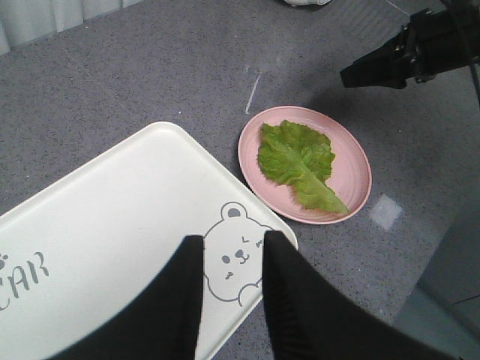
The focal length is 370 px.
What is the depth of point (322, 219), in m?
0.485
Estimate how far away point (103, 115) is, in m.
0.516
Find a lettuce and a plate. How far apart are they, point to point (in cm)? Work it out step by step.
Lettuce: at (295, 157), depth ≈ 52.0 cm
Plate: at (350, 179), depth ≈ 53.8 cm
Gap in the image plane ≈ 8.8 cm
Depth gap = 53.8 - 52.0 = 1.8 cm
Straight-line distance = √(gap in the image plane² + depth gap²) = √(8.8² + 1.8²) = 9.0 cm
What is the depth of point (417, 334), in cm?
127.0
